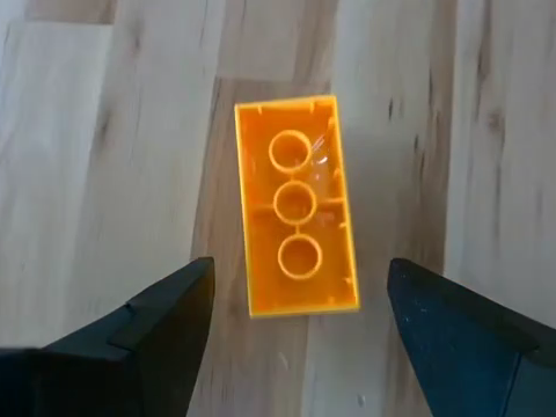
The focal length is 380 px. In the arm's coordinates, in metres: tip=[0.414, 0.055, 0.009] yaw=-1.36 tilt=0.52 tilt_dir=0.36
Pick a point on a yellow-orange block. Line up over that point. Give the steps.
Yellow-orange block: at (295, 220)
Where the gripper would land: (309, 277)
Error right in the image ≈ -0.004 m
Error up in the image ≈ 0.016 m
Image right, in the arm's axes = (cos(yaw), sin(yaw)) = (cos(-1.36), sin(-1.36)) = (0.209, -0.978)
Image up, in the arm's axes = (-sin(yaw), cos(yaw)) = (0.978, 0.209)
Move = error right * image right + error up * image up = -0.004 * (0.209, -0.978) + 0.016 * (0.978, 0.209) = (0.015, 0.007) m
New position = tip + move = (0.414, 0.055) + (0.015, 0.007) = (0.429, 0.062) m
Distance to move = sqrt(0.015^2 + 0.007^2) = 0.017 m
Lined up before the move (within 0.02 m)? 0.017 < 0.02, so yes
